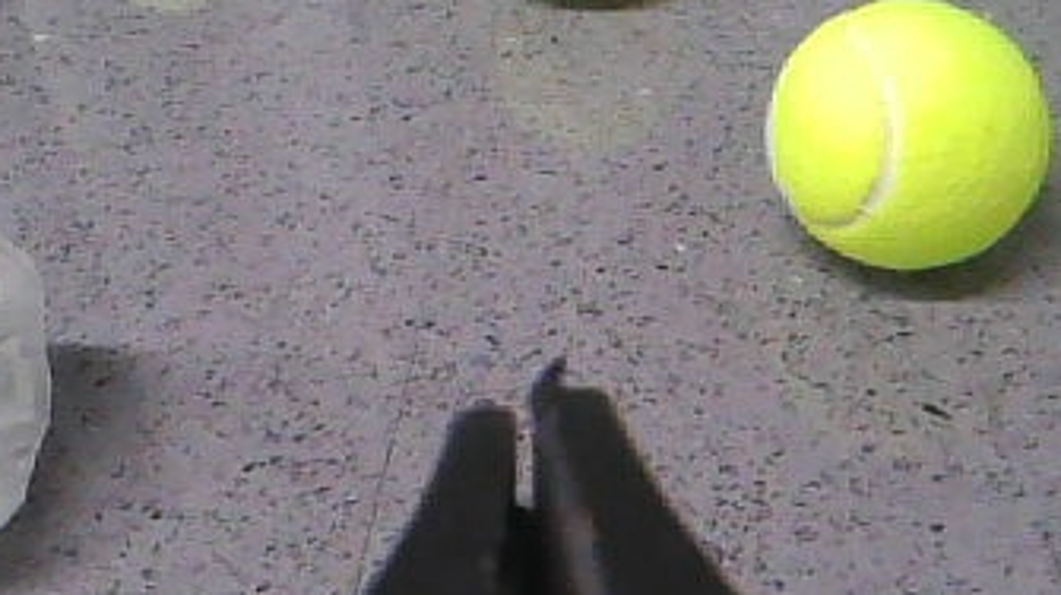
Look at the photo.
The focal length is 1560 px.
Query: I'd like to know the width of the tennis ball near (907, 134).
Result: 6.5 centimeters
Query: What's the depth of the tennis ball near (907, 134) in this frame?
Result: 35.7 centimeters
